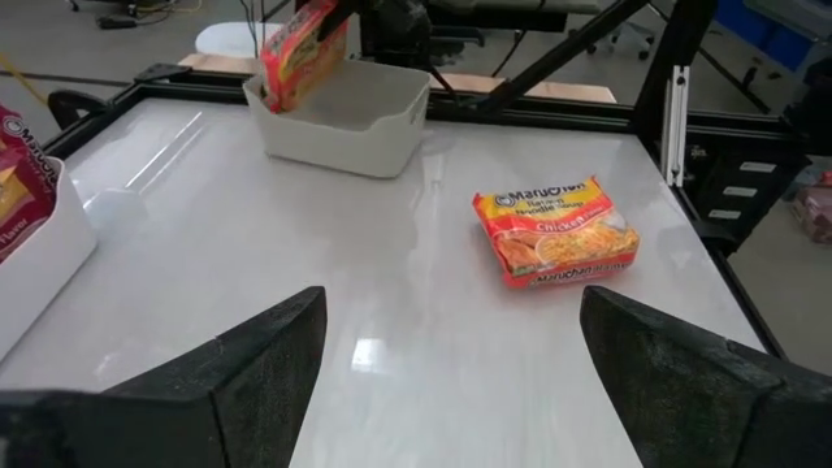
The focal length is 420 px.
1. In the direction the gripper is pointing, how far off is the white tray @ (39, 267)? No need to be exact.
About 8 in.
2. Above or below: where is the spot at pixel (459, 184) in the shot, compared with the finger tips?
The spot at pixel (459, 184) appears above the finger tips in the shot.
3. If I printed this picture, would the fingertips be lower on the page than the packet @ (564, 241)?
Yes.
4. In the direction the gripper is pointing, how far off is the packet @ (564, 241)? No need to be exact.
About 10 in.
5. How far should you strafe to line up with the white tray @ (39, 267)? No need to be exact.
Approximately 12 in left.
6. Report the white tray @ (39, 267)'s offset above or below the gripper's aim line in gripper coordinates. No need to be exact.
The gripper should go 3 in down.
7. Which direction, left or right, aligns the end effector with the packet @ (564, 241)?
Right.
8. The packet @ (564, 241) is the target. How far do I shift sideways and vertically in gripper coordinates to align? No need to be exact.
It's 5 in right and 3 in down in the gripper's frame.
